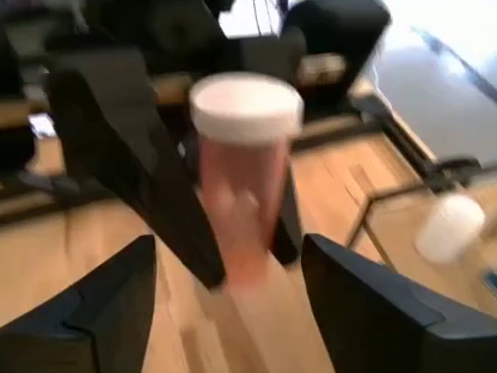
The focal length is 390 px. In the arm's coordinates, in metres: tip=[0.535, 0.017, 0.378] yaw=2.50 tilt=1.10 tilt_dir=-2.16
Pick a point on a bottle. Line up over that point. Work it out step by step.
Bottle: at (245, 195)
Going straight down, the gripper lands at: (235, 251)
Offset right in the picture ≈ 0.004 m
Offset up in the picture ≈ 0.008 m
Picture right, in the arm's axes = (cos(yaw), sin(yaw)) = (cos(2.50), sin(2.50)) = (-0.801, 0.598)
Picture up, in the arm's axes = (-sin(yaw), cos(yaw)) = (-0.598, -0.801)
Move = offset right × picture right + offset up × picture up = 0.004 × (-0.801, 0.598) + 0.008 × (-0.598, -0.801) = (-0.008, -0.004) m
Target = tip + move = (0.535, 0.017) + (-0.008, -0.004) = (0.527, 0.013) m
Length of the move = √((-0.008)² + (-0.004)²) = 0.009 m
Lined up already (within 0.02 m)? 0.009 < 0.02, so yes
